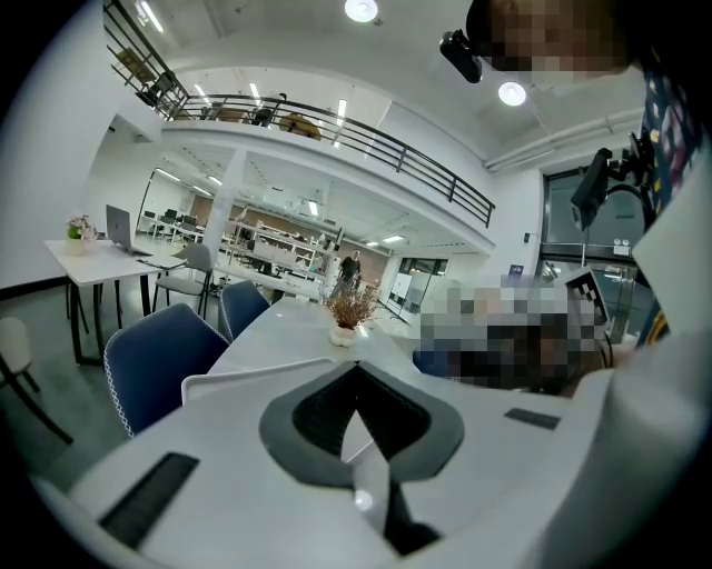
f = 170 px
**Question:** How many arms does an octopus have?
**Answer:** An octopus has eight arms.

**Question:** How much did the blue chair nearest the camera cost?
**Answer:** I can't tell the chair's price from the photo.

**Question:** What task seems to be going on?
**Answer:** Holding or setting up a gripper

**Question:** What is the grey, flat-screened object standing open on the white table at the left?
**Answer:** A laptop

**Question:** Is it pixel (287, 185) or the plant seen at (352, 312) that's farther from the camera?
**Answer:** Pixel (287, 185)

